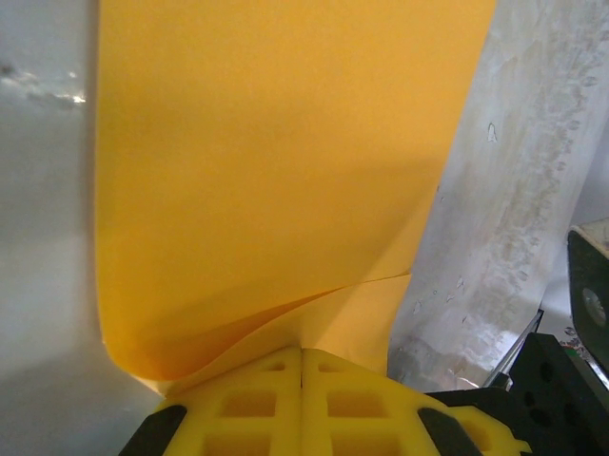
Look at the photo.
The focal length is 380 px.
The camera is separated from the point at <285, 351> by 8.8 cm.
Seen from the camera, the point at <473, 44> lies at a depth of 11.2 cm.
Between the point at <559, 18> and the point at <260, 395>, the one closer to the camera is the point at <260, 395>.
